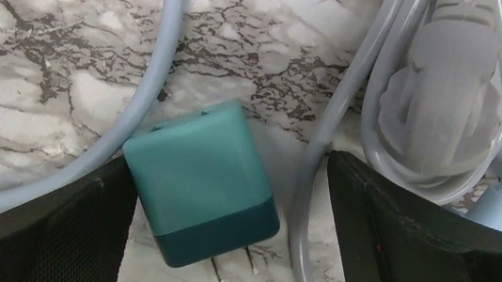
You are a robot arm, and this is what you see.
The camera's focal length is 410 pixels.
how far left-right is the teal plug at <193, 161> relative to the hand I'd say 1.2 centimeters left.
